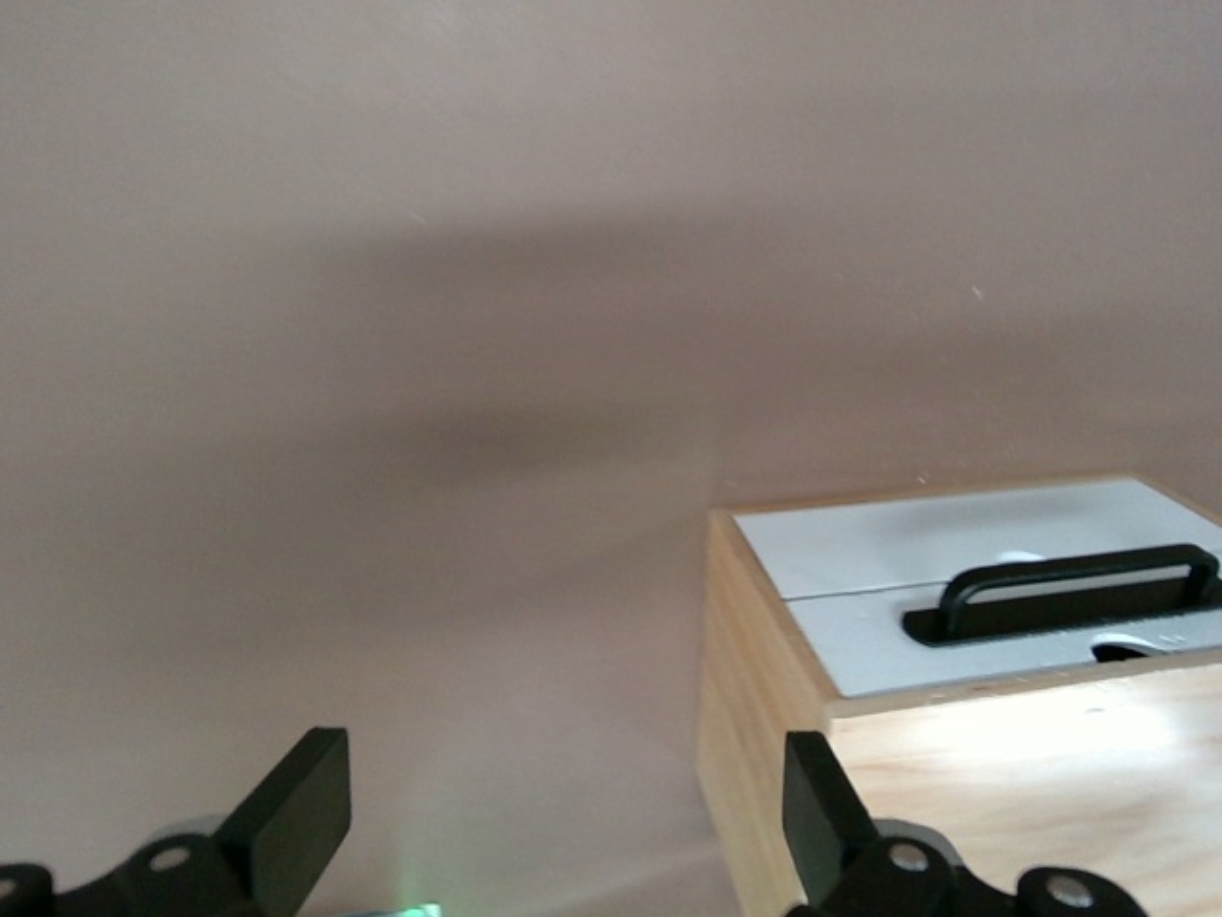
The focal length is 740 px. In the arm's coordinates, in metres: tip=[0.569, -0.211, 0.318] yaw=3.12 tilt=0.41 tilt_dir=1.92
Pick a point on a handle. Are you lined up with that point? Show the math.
Handle: at (974, 581)
Spot straight below the gripper: (515, 337)
Offset right in the picture ≈ 0.228 m
Offset up in the picture ≈ -0.103 m
Picture right, in the arm's axes = (cos(yaw), sin(yaw)) = (cos(3.12), sin(3.12)) = (-1.000, 0.022)
Picture up, in the arm's axes = (-sin(yaw), cos(yaw)) = (-0.022, -1.000)
Move = offset right · picture right + offset up · picture up = 0.228 · (-1.000, 0.022) + (-0.103) · (-0.022, -1.000) = (-0.226, 0.108) m
Target = tip + move = (0.569, -0.211) + (-0.226, 0.108) = (0.343, -0.103) m
Distance to move = √((-0.226)² + 0.108²) = 0.250 m
Lined up (within 0.02 m)? 0.250 ≥ 0.02, so no
